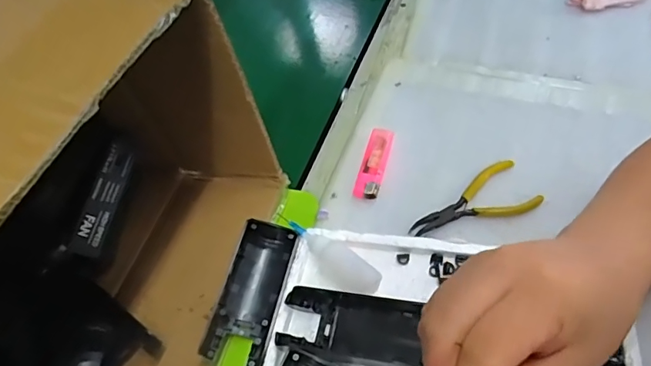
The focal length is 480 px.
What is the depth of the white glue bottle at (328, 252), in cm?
38.0
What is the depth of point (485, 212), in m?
0.419
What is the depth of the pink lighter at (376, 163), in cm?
45.8
